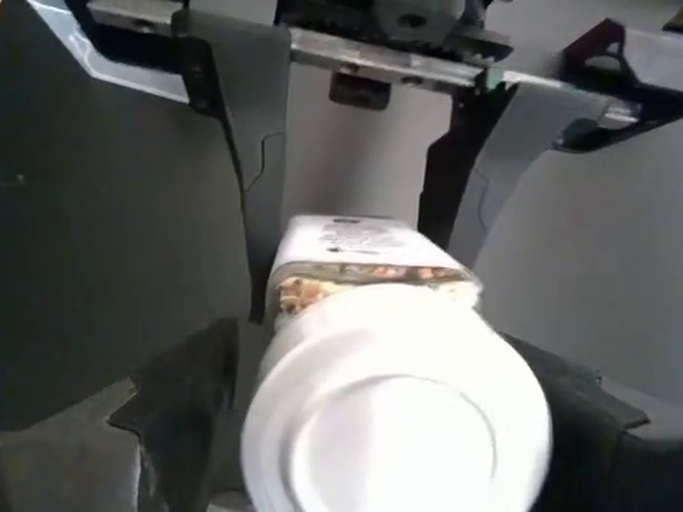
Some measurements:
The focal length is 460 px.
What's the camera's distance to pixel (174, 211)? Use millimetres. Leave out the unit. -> 351
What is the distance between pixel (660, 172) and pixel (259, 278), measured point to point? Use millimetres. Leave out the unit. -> 410
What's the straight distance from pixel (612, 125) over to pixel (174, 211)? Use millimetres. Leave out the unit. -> 295
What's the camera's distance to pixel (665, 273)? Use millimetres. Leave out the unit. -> 378
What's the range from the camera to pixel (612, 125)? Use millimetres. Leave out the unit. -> 150
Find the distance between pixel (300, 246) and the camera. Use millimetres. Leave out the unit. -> 97
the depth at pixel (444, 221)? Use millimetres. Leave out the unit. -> 147
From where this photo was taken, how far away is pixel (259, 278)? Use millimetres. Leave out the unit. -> 128
